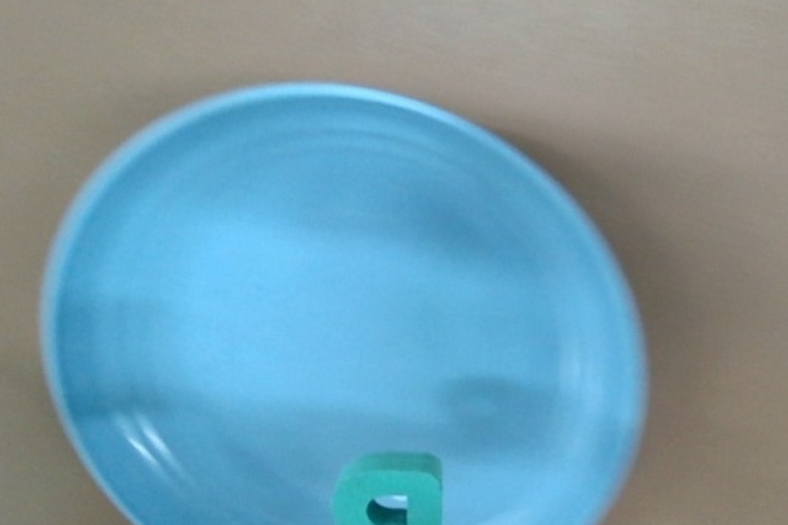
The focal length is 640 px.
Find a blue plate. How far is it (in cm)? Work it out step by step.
Position in the image: (176, 227)
Endpoints: (45, 365), (638, 324)
Span in the image = sqrt((638 - 45)^2 + (365 - 324)^2) = 594 px
Actual span: about 19.5 cm
Distance = focal length * actual span / span in the image = 640 * 19.5 / 594 = 21.0 cm
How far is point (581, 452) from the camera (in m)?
0.228
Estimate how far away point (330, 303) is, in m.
0.223
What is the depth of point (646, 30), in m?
0.192
